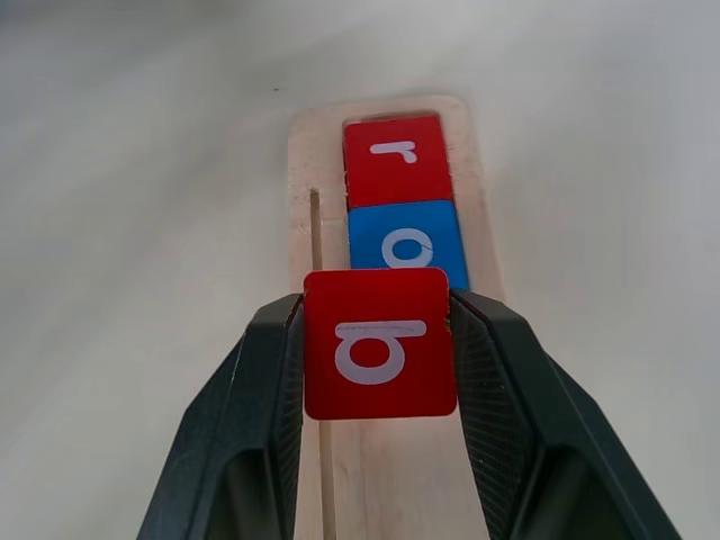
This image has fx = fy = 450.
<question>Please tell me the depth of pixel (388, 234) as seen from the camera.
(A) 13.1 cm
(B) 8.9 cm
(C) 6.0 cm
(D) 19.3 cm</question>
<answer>A</answer>
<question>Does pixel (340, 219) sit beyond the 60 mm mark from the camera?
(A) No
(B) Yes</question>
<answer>B</answer>
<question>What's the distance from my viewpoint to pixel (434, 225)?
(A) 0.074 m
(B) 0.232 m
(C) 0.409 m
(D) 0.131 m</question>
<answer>D</answer>
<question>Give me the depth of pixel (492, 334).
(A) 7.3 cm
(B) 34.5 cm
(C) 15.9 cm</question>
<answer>A</answer>
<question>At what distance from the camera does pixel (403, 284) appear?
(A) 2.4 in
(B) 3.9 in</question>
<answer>B</answer>
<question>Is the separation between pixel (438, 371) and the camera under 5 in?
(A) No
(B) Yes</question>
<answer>B</answer>
